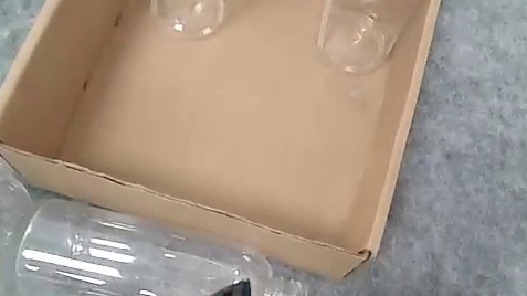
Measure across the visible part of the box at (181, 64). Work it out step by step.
Physical size ≈ 16.2 cm
Opposite edges: (33, 27), (409, 123)
Apparent size = √((409 - 33)² + (123 - 27)²) = 388 px
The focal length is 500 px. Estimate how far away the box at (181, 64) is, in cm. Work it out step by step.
Distance = focal length × physical size / apparent size = 500 × 16.2 / 388 = 20.9 cm
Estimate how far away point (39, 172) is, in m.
0.21
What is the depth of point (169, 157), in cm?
25.1
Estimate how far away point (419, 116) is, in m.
0.28
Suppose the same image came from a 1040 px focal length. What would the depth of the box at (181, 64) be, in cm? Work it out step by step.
Distance = focal length × physical size / apparent size = 1040 × 16.2 / 388 = 43.4 cm
